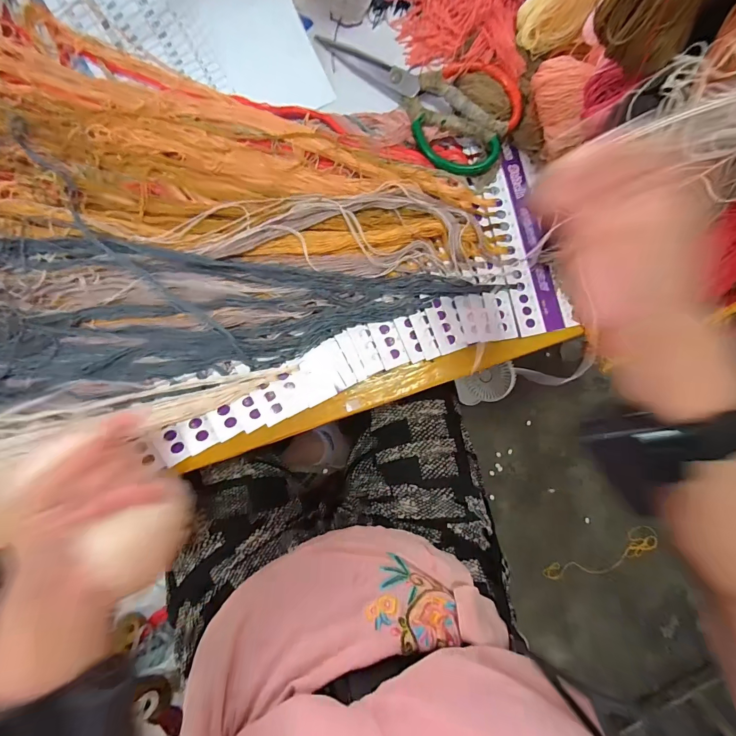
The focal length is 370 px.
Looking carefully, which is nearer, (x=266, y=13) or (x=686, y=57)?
(x=686, y=57)

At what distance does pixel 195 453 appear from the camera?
0.350 meters

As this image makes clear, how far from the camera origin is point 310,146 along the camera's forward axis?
360 millimetres

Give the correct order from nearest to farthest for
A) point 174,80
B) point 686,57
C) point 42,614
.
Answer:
1. point 42,614
2. point 686,57
3. point 174,80

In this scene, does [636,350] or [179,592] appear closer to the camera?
[636,350]

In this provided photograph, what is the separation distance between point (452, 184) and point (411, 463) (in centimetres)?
31.0

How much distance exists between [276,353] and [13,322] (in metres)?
0.223

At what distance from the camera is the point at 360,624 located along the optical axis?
293 mm

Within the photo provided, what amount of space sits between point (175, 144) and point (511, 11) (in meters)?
0.351

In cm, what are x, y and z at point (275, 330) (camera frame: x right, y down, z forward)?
(-8.9, -3.6, 35.4)

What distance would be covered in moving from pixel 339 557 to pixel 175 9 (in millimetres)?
546

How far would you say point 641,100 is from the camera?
277 millimetres

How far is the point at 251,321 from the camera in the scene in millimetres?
348

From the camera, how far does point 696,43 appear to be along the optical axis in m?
0.250

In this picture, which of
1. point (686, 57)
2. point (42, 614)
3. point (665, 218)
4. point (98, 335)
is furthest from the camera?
point (98, 335)

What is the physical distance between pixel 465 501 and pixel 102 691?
13.56 inches

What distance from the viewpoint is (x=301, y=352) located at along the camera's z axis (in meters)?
0.358

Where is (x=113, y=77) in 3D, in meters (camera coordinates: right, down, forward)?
(-0.249, -0.284, 0.360)

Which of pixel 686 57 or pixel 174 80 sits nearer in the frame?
pixel 686 57

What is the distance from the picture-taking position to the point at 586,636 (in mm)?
903

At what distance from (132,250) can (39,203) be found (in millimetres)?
84

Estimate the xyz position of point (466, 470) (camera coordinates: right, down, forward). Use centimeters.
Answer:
(12.1, 12.6, 45.2)

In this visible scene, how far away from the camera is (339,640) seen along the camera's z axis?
0.287 meters
